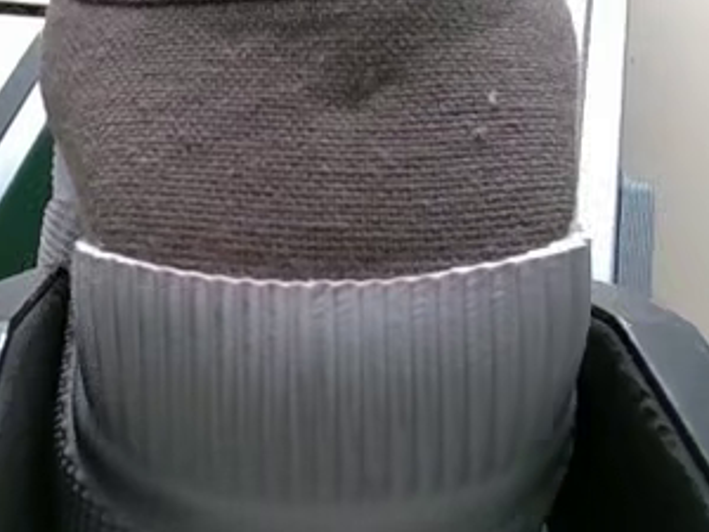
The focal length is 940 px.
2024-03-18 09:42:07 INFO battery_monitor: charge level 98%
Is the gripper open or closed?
Open, around an object
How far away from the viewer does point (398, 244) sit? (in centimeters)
7.2 cm
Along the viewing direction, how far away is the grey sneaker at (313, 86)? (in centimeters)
7.4 cm
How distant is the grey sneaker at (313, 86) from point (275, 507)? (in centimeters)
3.3 cm
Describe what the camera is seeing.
A close-up view is filled by what looks like a shoe, with brownish-grey woven fabric above a grey ribbed band. Dark gripper parts sit on either side of it. Small areas of green, white and beige show at the edges.
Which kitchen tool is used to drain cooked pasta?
A colander
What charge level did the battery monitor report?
98%
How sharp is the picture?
It is a little soft and grainy, though the main textures can still be made out.
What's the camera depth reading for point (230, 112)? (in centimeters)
7.4 cm
